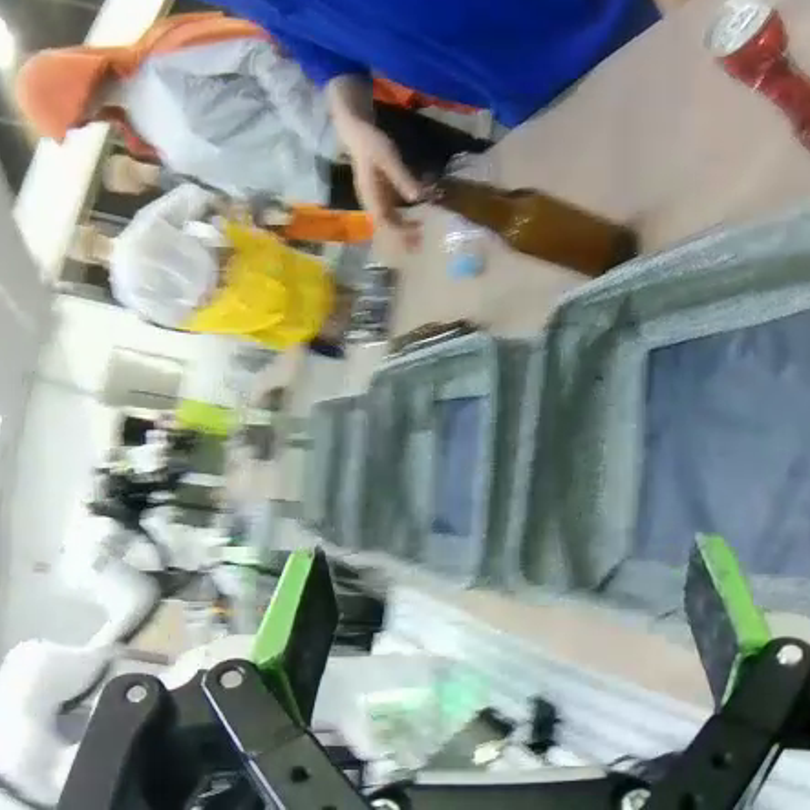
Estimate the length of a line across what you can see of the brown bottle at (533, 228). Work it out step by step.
Physical size ~ 5.0 cm
Edges: (523, 253), (547, 196)
Apparent size = sqrt((547 - 523)**2 + (253 - 196)**2) = 62 px
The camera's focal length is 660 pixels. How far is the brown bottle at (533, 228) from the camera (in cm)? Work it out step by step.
Distance = focal length * physical size / apparent size = 660 * 5.0 / 62 = 53.2 cm
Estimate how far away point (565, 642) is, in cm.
53.6
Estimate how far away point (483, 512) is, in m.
0.53
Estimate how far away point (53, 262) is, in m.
4.86
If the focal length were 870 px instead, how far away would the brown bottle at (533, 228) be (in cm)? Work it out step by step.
Distance = focal length * physical size / apparent size = 870 * 5.0 / 62 = 70.2 cm
